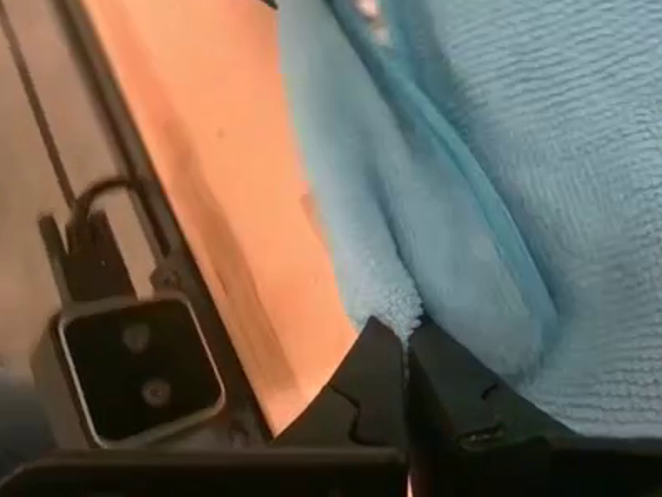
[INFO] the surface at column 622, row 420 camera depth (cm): 9.9
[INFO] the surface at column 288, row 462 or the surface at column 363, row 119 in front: surface at column 288, row 462
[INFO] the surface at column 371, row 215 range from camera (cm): 11.3
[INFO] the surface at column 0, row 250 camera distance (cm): 203.7
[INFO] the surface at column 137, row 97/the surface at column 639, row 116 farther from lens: surface at column 137, row 97
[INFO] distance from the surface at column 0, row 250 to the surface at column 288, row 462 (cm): 235.4
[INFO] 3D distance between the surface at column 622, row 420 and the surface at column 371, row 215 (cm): 6.1
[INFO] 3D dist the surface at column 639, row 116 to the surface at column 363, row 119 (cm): 5.3
